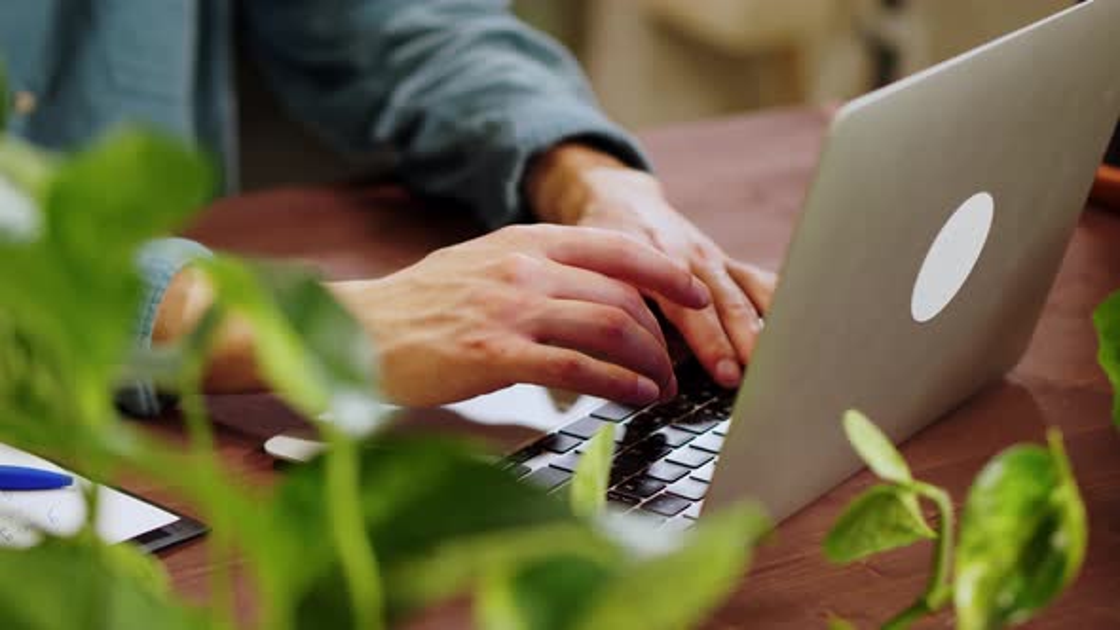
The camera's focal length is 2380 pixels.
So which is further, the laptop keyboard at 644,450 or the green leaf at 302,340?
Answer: The laptop keyboard
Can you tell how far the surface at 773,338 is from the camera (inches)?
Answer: ~33.5 inches
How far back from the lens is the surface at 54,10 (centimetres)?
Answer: ~145.7 centimetres
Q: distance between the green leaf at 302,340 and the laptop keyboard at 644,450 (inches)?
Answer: ~15.8 inches
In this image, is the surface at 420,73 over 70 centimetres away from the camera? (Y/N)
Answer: Y
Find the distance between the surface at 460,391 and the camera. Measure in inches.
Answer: ~40.5 inches
